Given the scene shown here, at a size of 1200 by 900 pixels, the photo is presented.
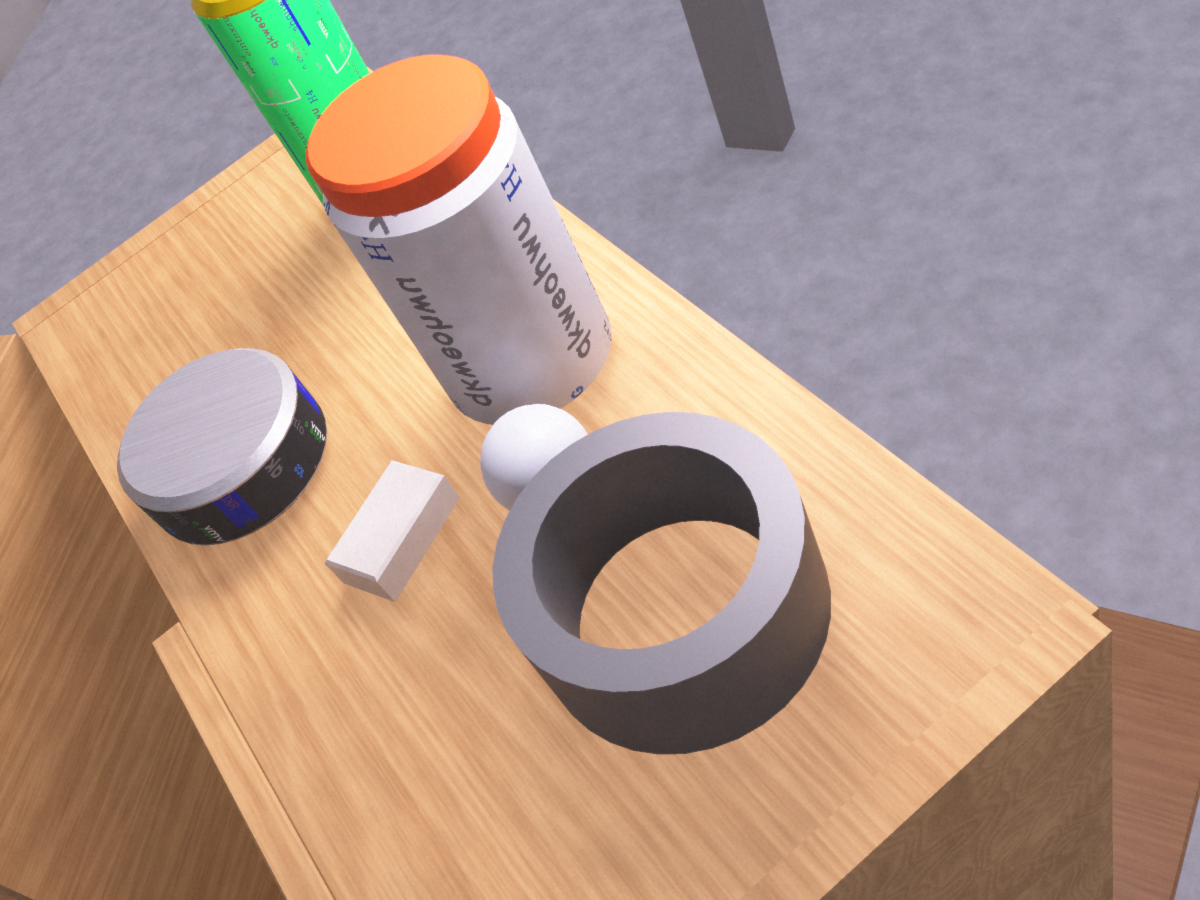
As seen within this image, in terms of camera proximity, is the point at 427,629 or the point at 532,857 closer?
the point at 532,857

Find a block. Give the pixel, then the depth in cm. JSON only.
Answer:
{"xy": [393, 530], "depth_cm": 47.4}

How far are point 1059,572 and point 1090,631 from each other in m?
1.791

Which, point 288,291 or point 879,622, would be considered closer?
point 879,622

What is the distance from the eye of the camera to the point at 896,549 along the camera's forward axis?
422 millimetres

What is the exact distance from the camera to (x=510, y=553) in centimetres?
41.2

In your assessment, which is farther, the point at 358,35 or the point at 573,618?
the point at 358,35

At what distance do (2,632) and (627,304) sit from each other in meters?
0.378

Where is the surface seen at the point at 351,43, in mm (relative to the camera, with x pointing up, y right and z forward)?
(186, -114, 568)

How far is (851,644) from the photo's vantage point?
40.7cm

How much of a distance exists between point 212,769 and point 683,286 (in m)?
2.055

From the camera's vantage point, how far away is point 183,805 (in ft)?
2.533

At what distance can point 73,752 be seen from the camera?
2.263 feet

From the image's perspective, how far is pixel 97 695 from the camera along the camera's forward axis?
0.709 meters

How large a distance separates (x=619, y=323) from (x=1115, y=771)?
665 mm

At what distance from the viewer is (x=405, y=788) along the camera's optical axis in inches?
16.86

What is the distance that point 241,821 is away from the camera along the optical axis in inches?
32.46

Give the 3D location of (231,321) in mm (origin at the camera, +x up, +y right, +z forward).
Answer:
(63, -182, 613)
